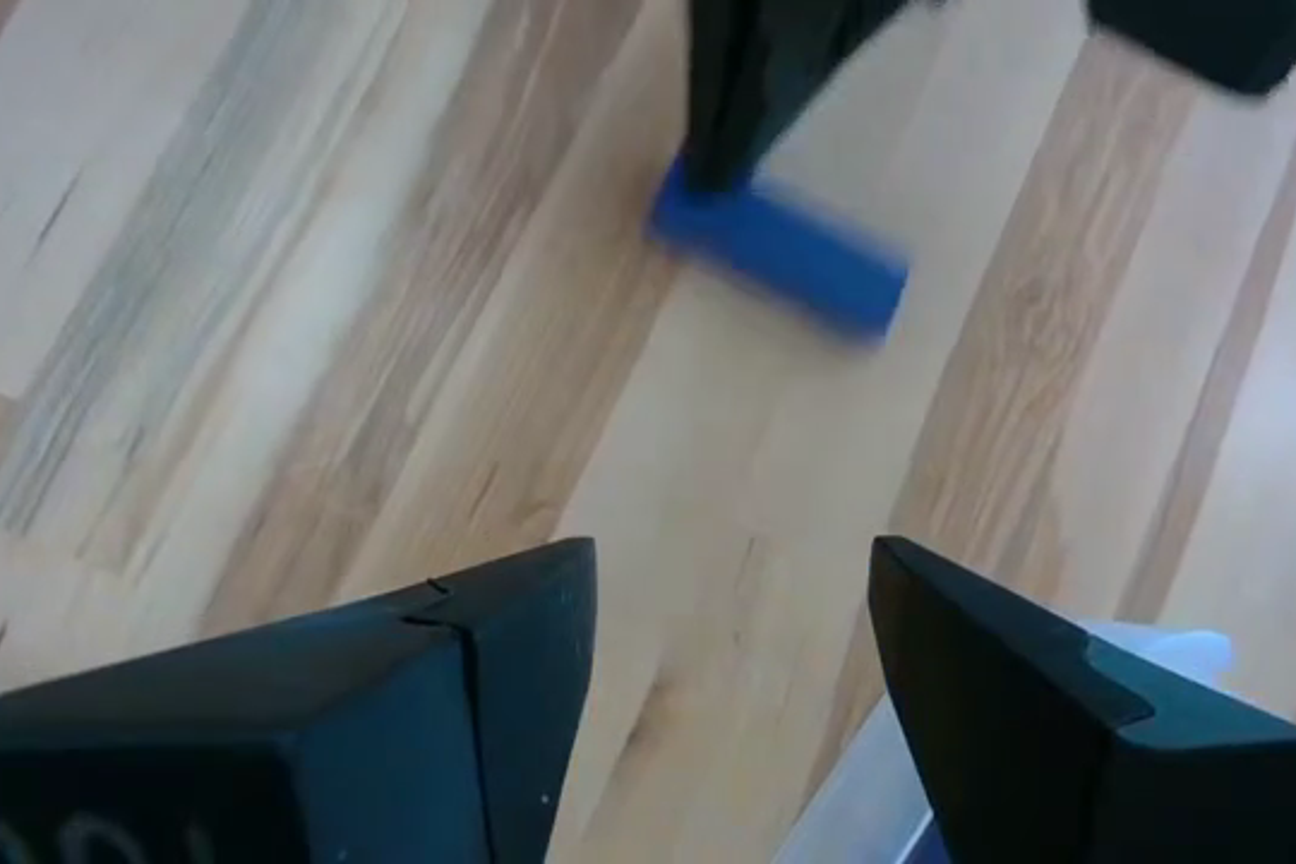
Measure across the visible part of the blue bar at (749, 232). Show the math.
True size ≈ 7.8 cm
Edges: (662, 186), (896, 309)
Apparent size = √((896 - 662)² + (309 - 186)²) = 264 px
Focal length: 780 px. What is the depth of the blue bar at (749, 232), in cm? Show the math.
Depth = focal length · true size / apparent size = 780 · 7.8 / 264 = 23.0 cm
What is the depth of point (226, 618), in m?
0.196
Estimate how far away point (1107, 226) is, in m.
0.257
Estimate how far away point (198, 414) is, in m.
0.195
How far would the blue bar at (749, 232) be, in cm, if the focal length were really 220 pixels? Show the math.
Depth = focal length · true size / apparent size = 220 · 7.8 / 264 = 6.5 cm
